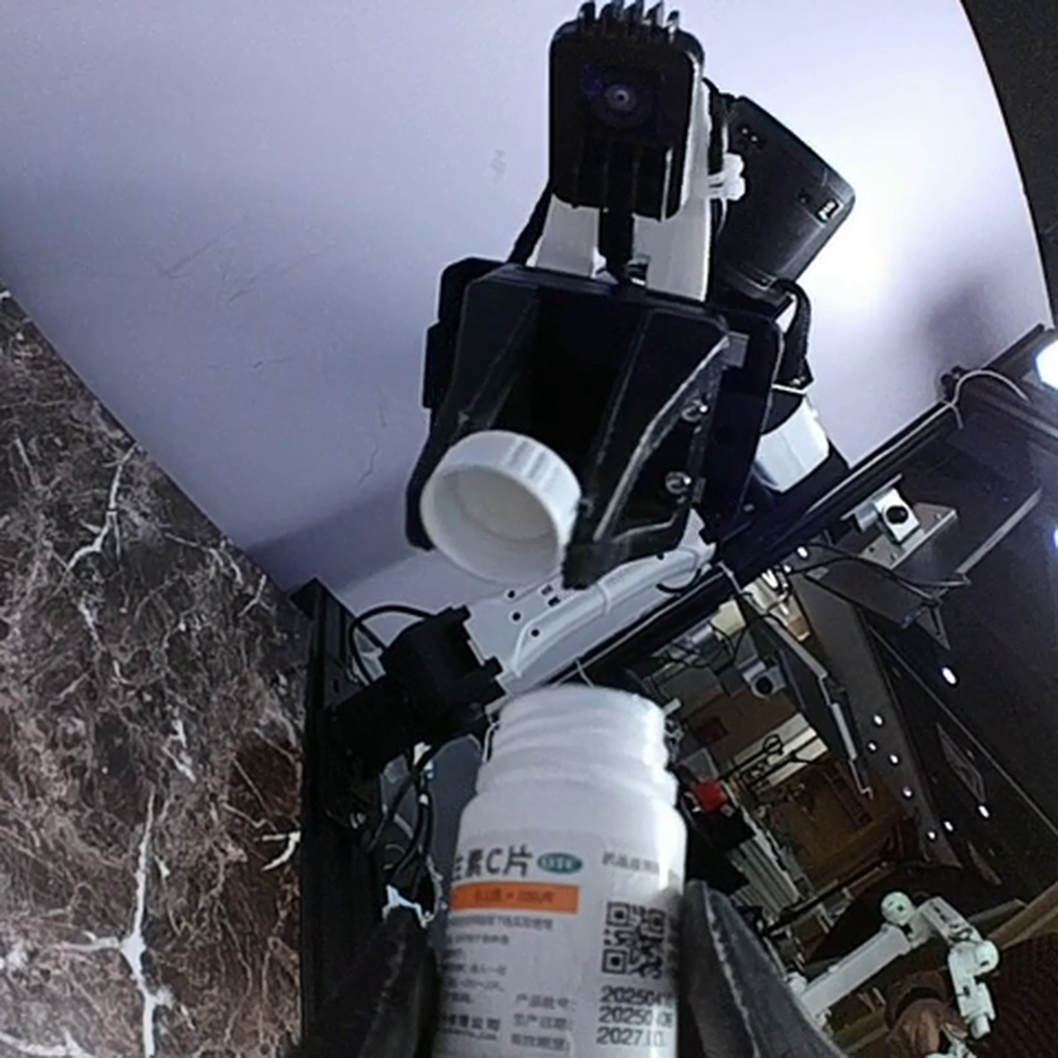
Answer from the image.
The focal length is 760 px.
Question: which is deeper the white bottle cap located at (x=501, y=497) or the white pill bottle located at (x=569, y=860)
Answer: white bottle cap

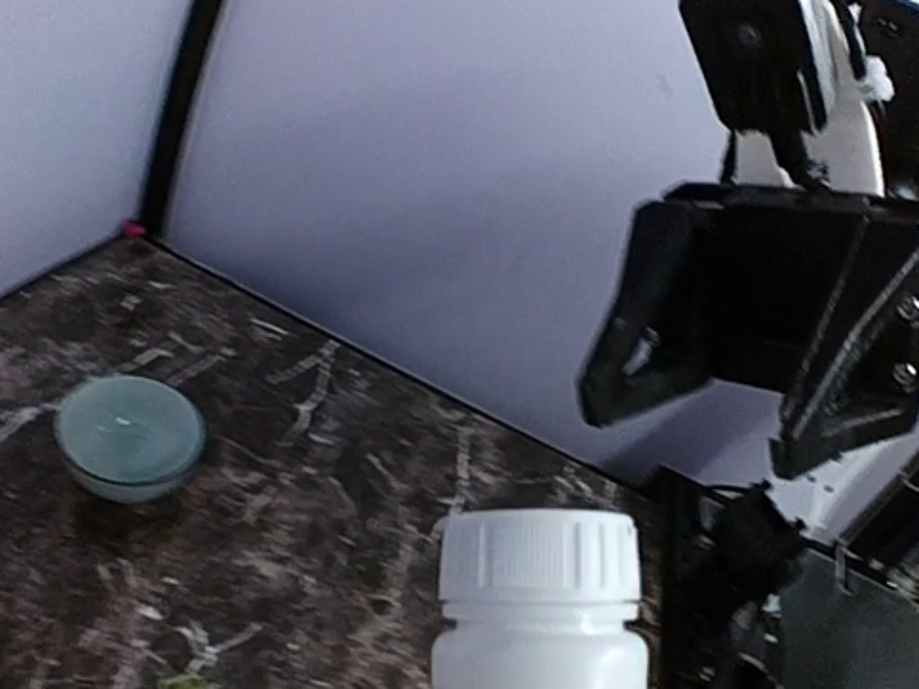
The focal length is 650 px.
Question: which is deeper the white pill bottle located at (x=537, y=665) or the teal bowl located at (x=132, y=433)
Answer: teal bowl

